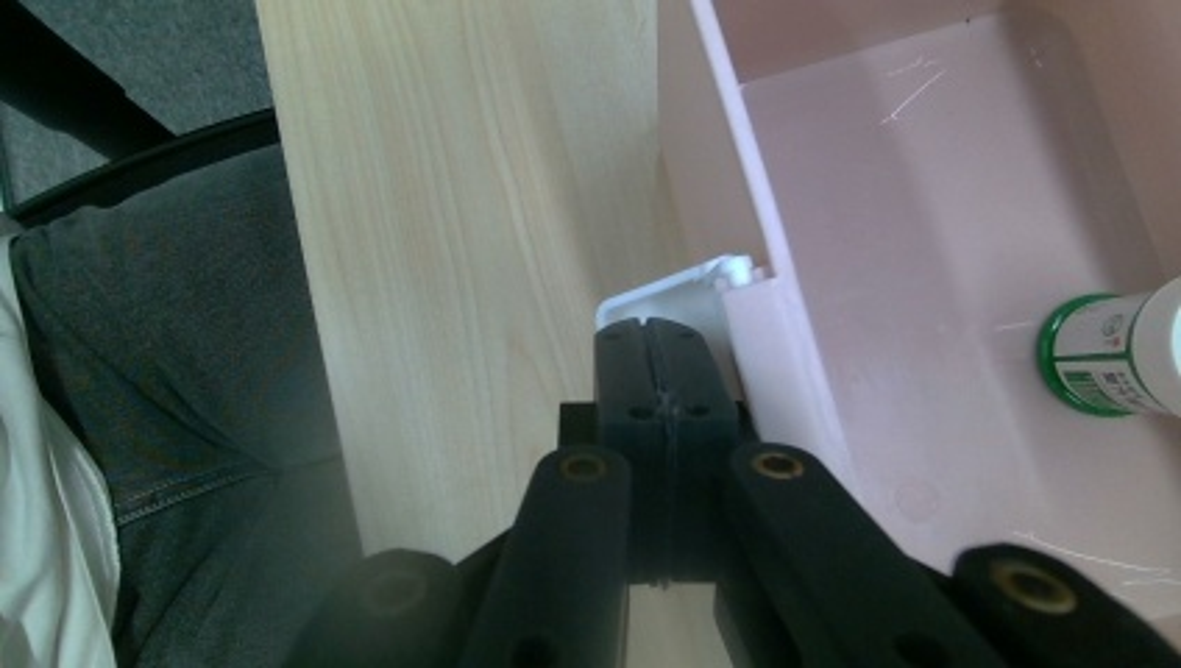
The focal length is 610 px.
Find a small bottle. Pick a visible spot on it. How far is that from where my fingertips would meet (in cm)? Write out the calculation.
Where the fingertips would meet: pixel (637, 368), depth ≈ 11.2 cm
Small bottle: pixel (1109, 340), depth ≈ 16.2 cm
Ahead = object depth - fingertip depth = 16.2 - 11.2 = 5.0 cm
Right of the fingertips ≈ 13.2 cm
Down from the fingertips ≈ -0.4 cm
Straight-line distance = sqrt(ahead^2 + right^2 + down^2) = sqrt(5.0^2 + 13.2^2 + (-0.4)^2) = 14.1 cm
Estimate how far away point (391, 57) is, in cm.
23.2
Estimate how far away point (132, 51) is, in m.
0.949
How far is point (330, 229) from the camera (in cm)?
22.9
